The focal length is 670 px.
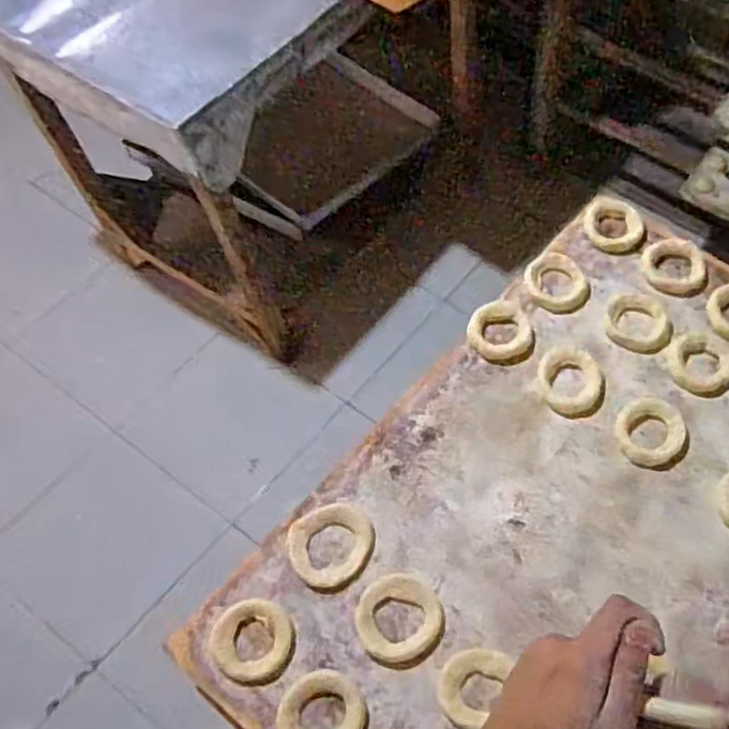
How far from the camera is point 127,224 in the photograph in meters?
2.00

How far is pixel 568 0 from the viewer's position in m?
1.79

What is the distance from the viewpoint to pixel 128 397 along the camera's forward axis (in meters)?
1.90

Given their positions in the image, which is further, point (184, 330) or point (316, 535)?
point (184, 330)

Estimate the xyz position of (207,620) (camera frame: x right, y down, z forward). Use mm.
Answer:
(-119, 204, 534)

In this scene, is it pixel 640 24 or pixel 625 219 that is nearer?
pixel 625 219

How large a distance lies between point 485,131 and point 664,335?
4.903 ft

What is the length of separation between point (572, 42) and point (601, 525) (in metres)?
1.67

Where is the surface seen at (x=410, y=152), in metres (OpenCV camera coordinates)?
(0.147, -0.558, 1.944)

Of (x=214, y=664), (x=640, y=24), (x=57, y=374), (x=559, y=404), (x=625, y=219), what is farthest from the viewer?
(x=57, y=374)

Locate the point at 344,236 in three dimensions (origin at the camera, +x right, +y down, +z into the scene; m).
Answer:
(-0.033, -0.318, 1.871)

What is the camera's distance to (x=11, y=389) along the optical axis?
1943 millimetres

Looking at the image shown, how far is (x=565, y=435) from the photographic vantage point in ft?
1.88

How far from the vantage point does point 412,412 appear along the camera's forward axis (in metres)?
0.61

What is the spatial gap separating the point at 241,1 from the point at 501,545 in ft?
4.38

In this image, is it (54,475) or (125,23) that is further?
(54,475)

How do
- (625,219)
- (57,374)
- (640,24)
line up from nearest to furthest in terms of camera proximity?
1. (625,219)
2. (640,24)
3. (57,374)

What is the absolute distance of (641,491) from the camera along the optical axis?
537 mm

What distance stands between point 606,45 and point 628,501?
1.64 metres

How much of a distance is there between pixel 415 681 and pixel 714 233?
1790mm

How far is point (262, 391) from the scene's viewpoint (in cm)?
182.8

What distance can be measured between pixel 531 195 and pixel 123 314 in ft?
3.90

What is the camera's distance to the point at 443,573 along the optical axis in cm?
52.1
